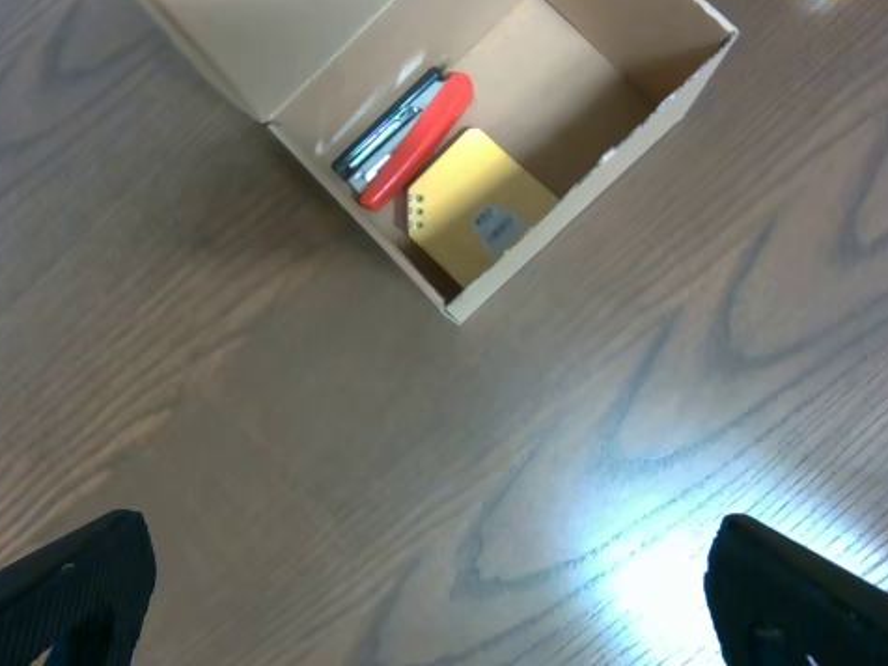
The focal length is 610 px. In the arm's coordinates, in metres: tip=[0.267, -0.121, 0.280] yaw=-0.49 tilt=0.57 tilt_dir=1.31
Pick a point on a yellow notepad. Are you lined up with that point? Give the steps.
Yellow notepad: at (480, 200)
Going straight down, the gripper lands at: (486, 430)
Gap right in the picture ~ -0.004 m
Gap up in the picture ~ 0.143 m
Picture right, in the arm's axes = (cos(yaw), sin(yaw)) = (cos(-0.49), sin(-0.49)) = (0.882, -0.471)
Picture up, in the arm's axes = (-sin(yaw), cos(yaw)) = (0.471, 0.882)
Move = gap right * picture right + gap up * picture up = -0.004 * (0.882, -0.471) + 0.143 * (0.471, 0.882) = (0.064, 0.128) m
New position = tip + move = (0.267, -0.121) + (0.064, 0.128) = (0.331, 0.007) m
Distance to move = sqrt(0.064**2 + 0.128**2) = 0.143 m
Lined up (within 0.02 m)? 0.143 >= 0.02, so no
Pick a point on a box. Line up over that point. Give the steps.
Box: at (592, 66)
Going straight down, the gripper lands at: (486, 430)
Gap right in the picture ~ 0.068 m
Gap up in the picture ~ 0.234 m
Picture right, in the arm's axes = (cos(yaw), sin(yaw)) = (cos(-0.49), sin(-0.49)) = (0.882, -0.471)
Picture up, in the arm's axes = (-sin(yaw), cos(yaw)) = (0.471, 0.882)
Move = gap right * picture right + gap up * picture up = 0.068 * (0.882, -0.471) + 0.234 * (0.471, 0.882) = (0.170, 0.174) m
New position = tip + move = (0.267, -0.121) + (0.170, 0.174) = (0.437, 0.053) m
Distance to move = sqrt(0.170**2 + 0.174**2) = 0.243 m
Already lined up (within 0.02 m)? 0.243 >= 0.02, so no
